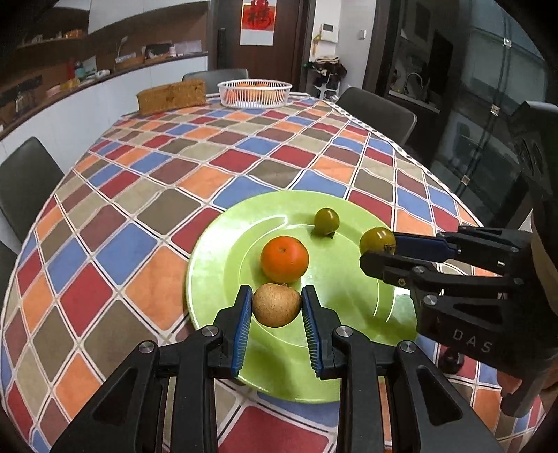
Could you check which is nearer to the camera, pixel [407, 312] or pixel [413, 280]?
pixel [413, 280]
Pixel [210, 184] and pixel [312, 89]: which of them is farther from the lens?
pixel [312, 89]
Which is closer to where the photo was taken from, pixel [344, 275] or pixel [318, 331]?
pixel [318, 331]
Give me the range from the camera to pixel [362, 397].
approx. 4.3 cm
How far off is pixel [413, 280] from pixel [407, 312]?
approx. 8.8 cm
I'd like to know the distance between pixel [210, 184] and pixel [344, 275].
approx. 21.7 cm
